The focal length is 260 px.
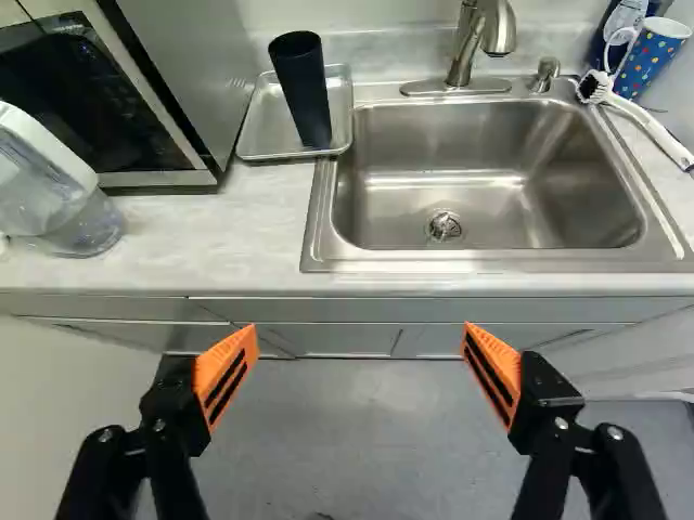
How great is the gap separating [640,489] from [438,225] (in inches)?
26.27

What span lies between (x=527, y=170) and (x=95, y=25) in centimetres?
88.4

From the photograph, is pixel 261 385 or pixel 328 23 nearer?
pixel 328 23

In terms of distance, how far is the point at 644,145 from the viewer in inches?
19.76

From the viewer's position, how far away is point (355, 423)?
1050 millimetres

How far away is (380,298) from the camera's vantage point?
1.388ft

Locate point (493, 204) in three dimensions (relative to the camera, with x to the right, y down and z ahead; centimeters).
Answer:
(38.5, -18.6, 72.5)

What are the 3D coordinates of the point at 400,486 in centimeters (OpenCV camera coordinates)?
(16.3, 80.2, 95.1)

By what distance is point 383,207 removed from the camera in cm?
73.2

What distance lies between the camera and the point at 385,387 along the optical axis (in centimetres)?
110.3

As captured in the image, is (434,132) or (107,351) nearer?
(434,132)

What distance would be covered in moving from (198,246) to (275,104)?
1.363ft

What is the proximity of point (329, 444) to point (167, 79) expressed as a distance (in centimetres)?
117.3

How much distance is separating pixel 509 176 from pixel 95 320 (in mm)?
1118

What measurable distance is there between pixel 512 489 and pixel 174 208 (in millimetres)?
1376

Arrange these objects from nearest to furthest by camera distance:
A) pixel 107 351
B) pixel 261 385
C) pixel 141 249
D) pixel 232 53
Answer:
1. pixel 141 249
2. pixel 232 53
3. pixel 107 351
4. pixel 261 385

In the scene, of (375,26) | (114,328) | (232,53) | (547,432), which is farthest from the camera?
(114,328)

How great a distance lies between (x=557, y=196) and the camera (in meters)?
0.63

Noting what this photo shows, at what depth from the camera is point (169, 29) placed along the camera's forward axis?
1.138 ft

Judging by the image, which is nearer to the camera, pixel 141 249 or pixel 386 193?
pixel 141 249

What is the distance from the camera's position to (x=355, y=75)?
0.66 meters

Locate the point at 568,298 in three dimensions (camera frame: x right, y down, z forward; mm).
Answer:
(332, 44, 403)

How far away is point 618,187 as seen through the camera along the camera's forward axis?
1.546 ft
